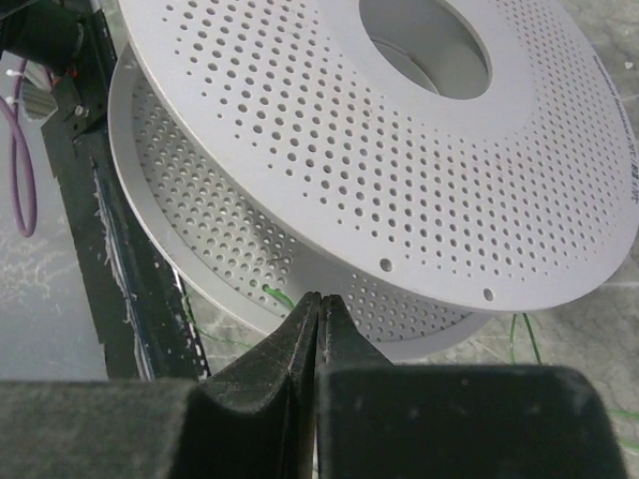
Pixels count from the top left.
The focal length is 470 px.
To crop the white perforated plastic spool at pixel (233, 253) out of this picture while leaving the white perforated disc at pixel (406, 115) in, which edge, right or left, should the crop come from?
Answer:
Left.
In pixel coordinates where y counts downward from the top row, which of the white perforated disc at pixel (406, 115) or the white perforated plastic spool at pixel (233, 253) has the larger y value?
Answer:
The white perforated plastic spool.
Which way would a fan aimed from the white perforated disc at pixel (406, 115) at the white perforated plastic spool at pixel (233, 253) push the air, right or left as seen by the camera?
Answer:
Left.
